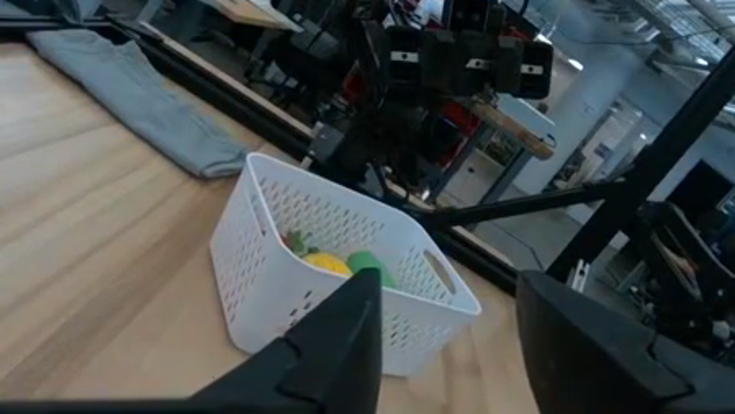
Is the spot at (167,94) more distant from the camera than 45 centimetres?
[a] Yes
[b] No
a
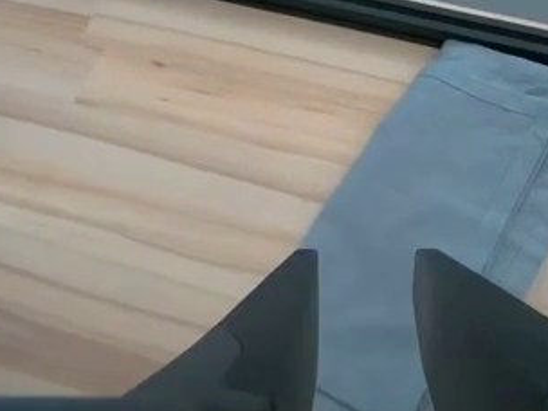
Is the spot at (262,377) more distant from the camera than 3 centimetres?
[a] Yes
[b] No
a
